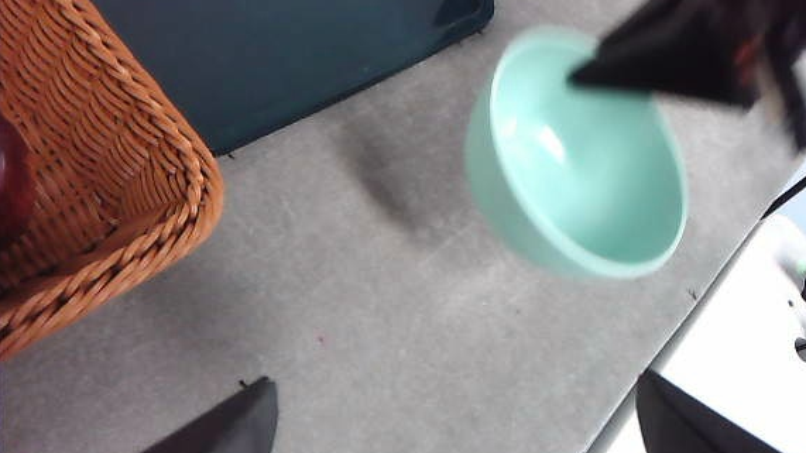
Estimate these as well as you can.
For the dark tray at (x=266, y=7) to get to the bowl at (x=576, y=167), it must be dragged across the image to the right.
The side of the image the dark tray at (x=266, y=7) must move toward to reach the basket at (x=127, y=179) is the left.
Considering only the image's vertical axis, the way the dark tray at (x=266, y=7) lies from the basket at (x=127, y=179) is up.
